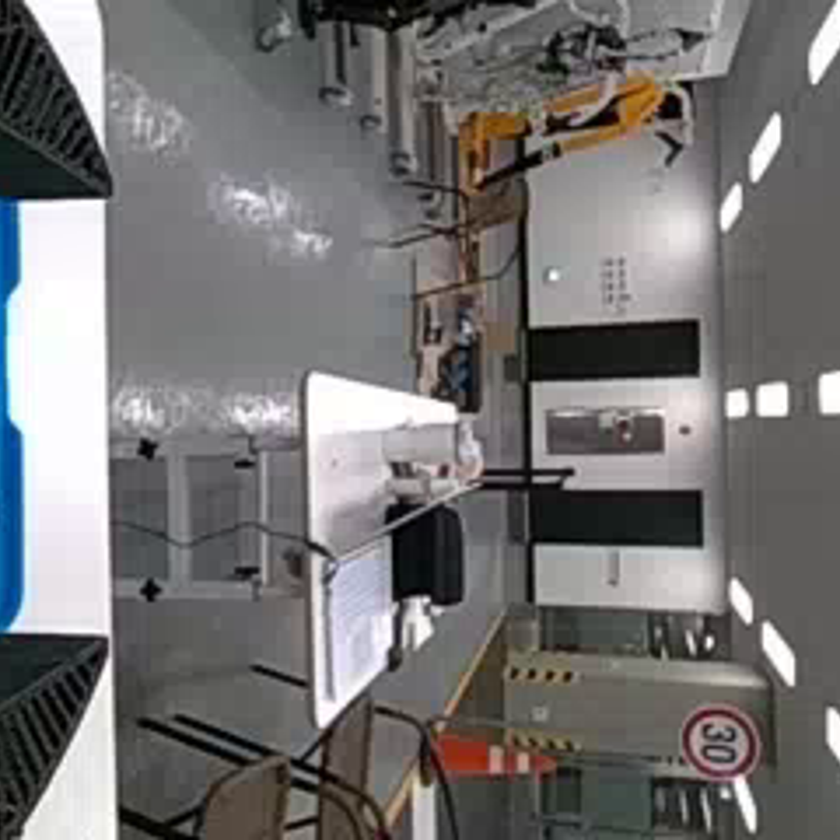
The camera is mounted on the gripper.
<question>If the orange cone were mistakenly moved to exactly where the round red-rimmed sign is, would it shift to the right or left?</question>
<answer>right</answer>
<question>Name the side of the round red-rimmed sign where the orange cone is, left or right.</question>
<answer>left</answer>
